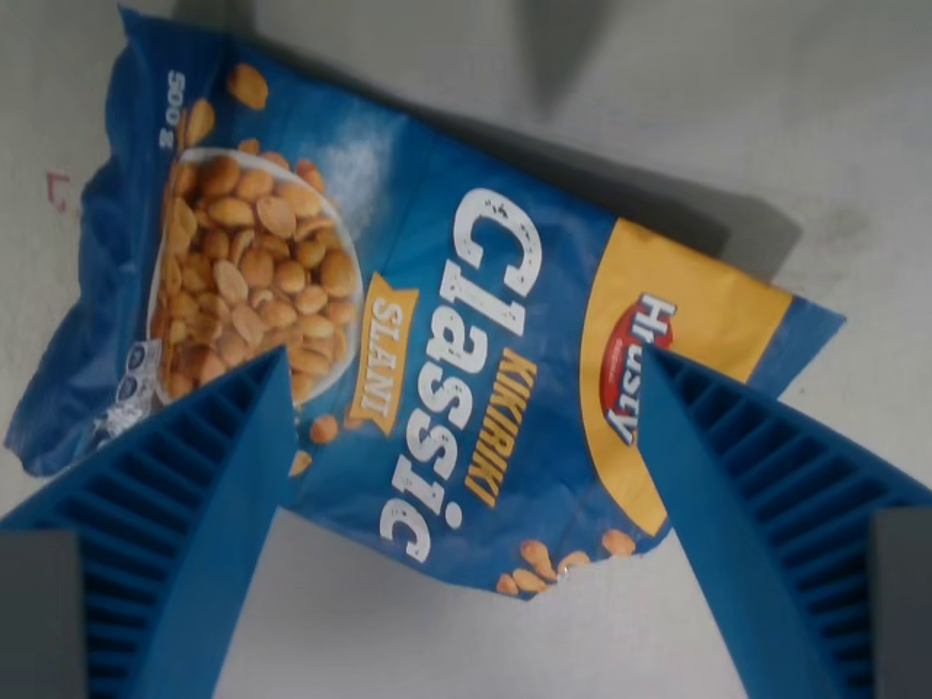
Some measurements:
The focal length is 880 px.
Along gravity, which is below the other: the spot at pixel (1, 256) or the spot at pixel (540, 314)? spot at pixel (1, 256)
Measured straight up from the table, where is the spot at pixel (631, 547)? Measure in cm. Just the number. 3.5
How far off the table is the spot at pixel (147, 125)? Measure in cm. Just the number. 3.2
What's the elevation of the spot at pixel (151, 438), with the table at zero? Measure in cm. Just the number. 17.0
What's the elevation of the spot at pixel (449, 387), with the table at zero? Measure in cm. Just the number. 1.6
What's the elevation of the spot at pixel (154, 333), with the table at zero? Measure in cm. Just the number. 3.5
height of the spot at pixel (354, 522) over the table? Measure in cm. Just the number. 1.5
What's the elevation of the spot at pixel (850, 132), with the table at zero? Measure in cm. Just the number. 0.0
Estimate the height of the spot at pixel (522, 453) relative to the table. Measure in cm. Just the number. 2.4
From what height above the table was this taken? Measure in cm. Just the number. 27.4
